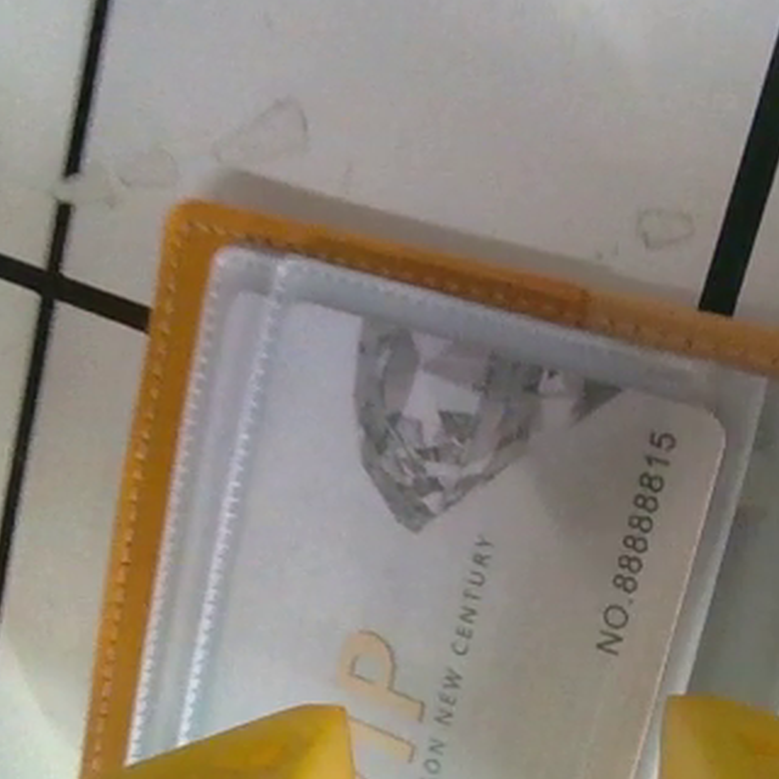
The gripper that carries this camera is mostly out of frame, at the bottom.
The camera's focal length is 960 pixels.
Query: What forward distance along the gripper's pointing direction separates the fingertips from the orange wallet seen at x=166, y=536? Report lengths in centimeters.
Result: 4.5 cm.
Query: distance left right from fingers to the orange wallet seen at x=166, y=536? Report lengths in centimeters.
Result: Left by 4.7 cm.
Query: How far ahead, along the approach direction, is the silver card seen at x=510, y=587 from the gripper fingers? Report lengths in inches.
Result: 0.7 in.
